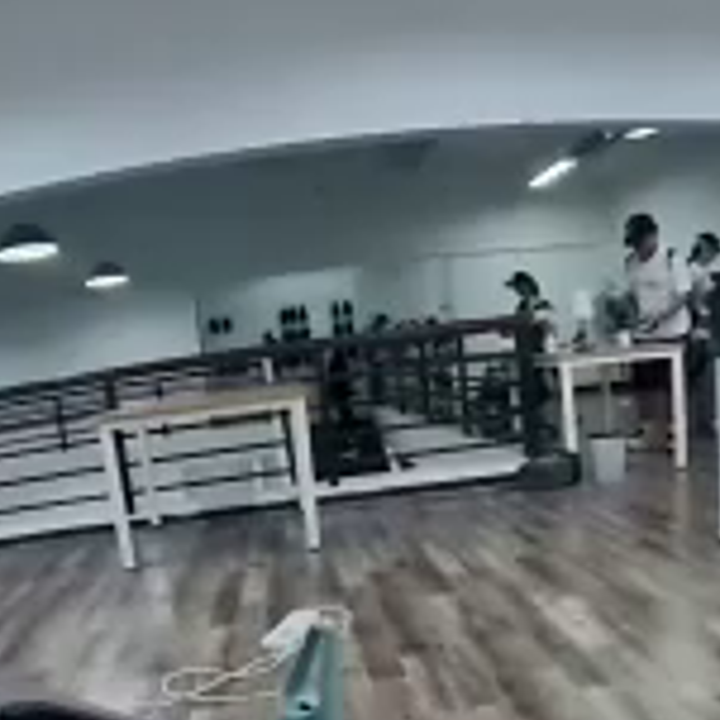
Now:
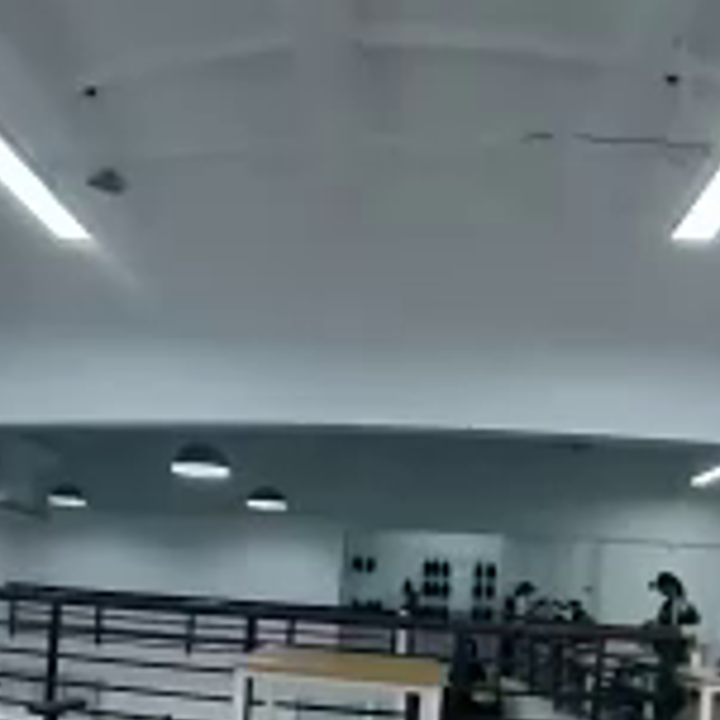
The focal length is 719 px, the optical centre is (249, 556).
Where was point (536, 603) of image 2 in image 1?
[394, 326]
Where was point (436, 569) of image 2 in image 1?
[293, 317]
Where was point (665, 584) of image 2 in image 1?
[517, 282]
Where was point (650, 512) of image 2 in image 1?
[494, 222]
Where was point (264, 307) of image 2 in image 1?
[51, 57]
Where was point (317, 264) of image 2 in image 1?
[98, 1]
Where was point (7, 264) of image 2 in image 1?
out of view
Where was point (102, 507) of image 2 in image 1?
out of view
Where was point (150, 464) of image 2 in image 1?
out of view
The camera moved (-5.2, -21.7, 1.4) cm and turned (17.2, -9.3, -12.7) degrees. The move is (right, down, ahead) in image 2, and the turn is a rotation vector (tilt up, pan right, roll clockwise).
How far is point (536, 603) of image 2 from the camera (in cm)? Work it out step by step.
In image 1: (394, 326)
Lens distortion: too large to triangulate
Depth ≈ 497.2 cm
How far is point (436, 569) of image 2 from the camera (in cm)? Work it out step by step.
In image 1: (293, 317)
Lens distortion: too large to triangulate
Depth ≈ 507.2 cm
